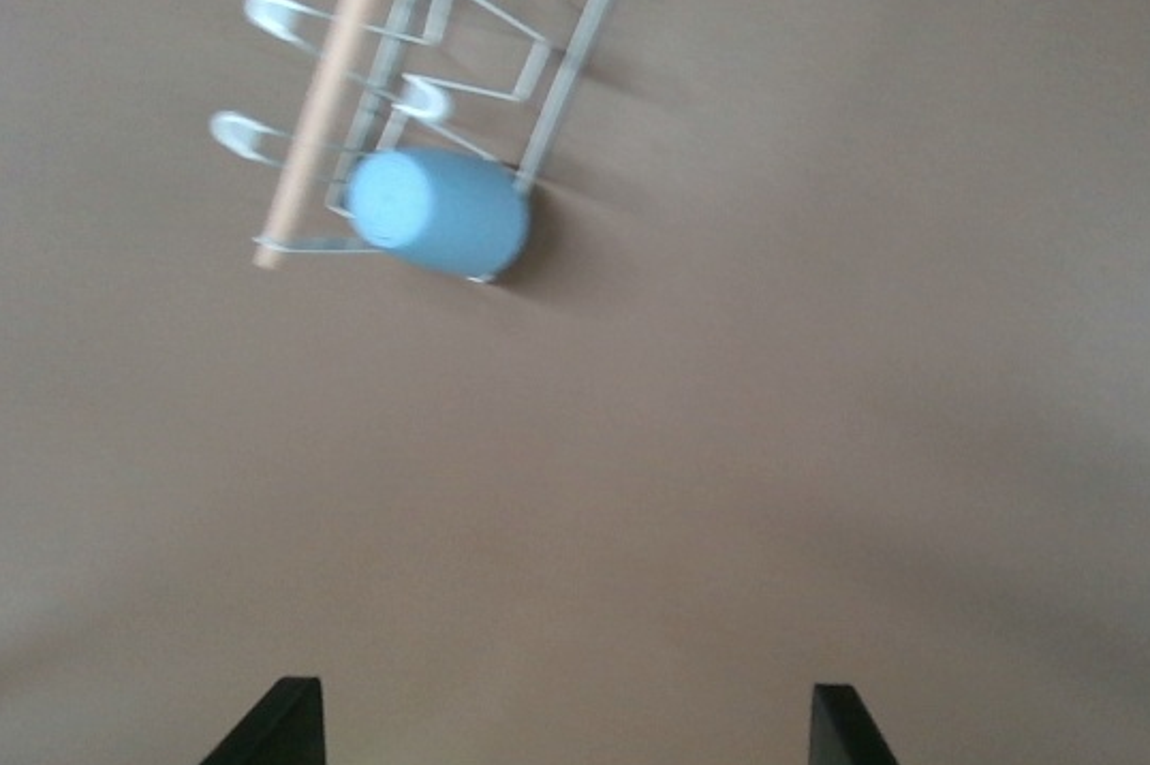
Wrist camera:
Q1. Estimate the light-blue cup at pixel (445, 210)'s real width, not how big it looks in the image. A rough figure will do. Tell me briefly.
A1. That'd be about 7cm.

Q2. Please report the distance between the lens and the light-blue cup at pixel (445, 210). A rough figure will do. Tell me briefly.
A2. Roughly 46cm.

